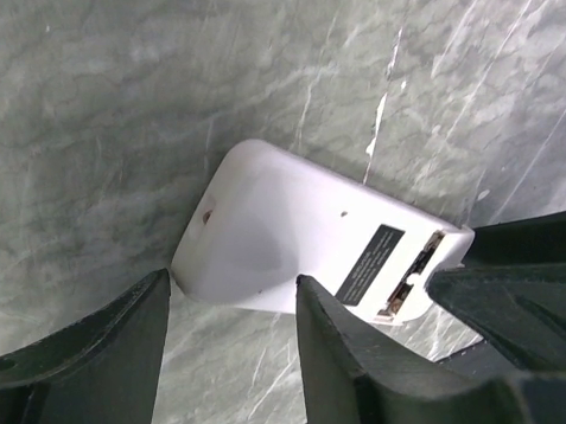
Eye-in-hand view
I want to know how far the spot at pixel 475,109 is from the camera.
7.8 in
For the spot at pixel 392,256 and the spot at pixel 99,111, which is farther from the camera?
the spot at pixel 392,256
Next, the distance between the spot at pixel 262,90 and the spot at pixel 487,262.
6.0 in
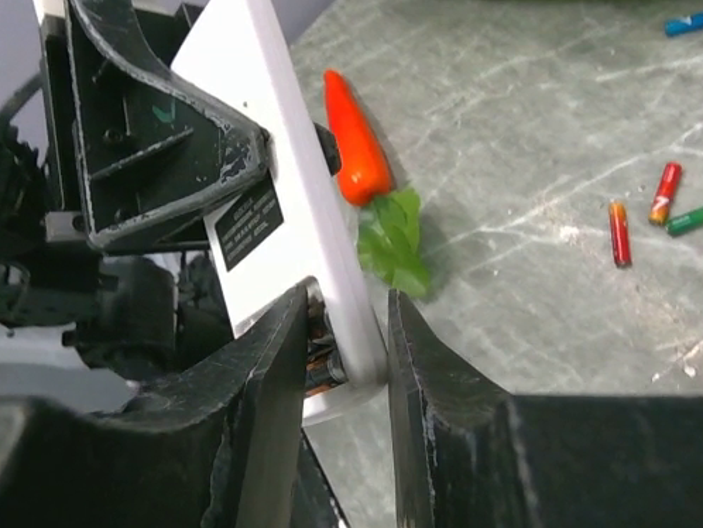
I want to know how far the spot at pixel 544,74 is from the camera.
17.8 in
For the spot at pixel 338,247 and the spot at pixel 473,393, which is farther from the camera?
the spot at pixel 338,247
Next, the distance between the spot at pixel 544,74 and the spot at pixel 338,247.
15.1 in
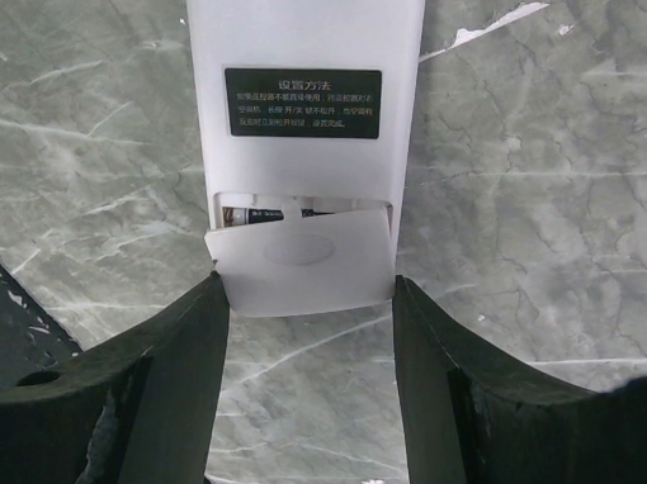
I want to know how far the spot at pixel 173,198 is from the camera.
6.2 in
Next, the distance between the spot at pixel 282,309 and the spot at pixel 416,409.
2.3 in
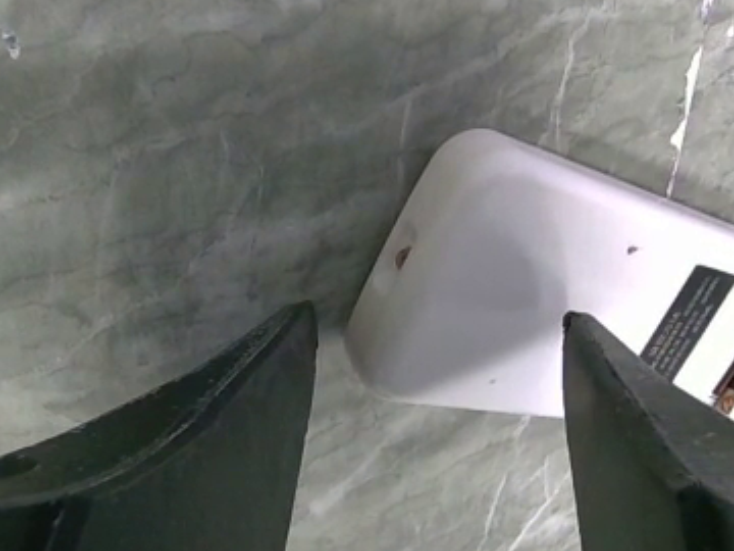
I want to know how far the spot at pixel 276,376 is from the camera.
4.8 in
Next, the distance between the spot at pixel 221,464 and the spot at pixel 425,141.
2.8 in
